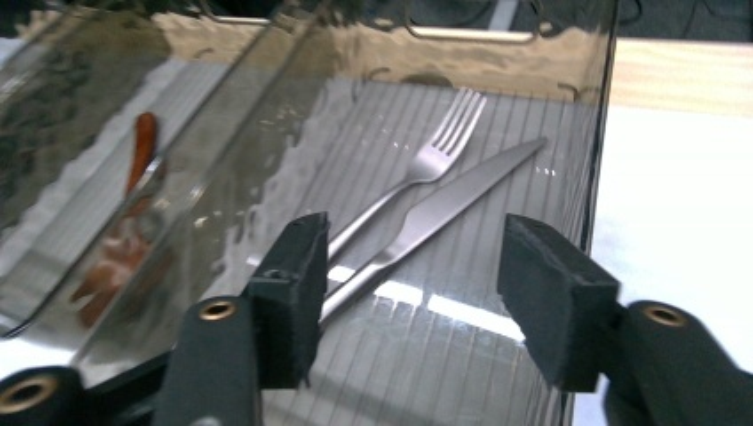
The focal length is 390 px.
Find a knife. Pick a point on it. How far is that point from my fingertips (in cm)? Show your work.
Where the fingertips would meet: at (406, 235), depth ~ 11.2 cm
Knife: at (437, 208), depth ~ 22.5 cm
Ahead = object depth - fingertip depth = 22.5 - 11.2 = 11.3 cm
Right of the fingertips ~ 2.7 cm
Down from the fingertips ~ -0.9 cm
Straight-line distance = sqrt(ahead**2 + right**2 + down**2) = sqrt(11.3**2 + 2.7**2 + (-0.9)**2) = 11.7 cm
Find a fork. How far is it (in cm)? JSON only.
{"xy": [437, 155], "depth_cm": 24.6}
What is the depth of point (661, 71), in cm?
26.3
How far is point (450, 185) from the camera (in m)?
0.232
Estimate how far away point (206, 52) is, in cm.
34.8
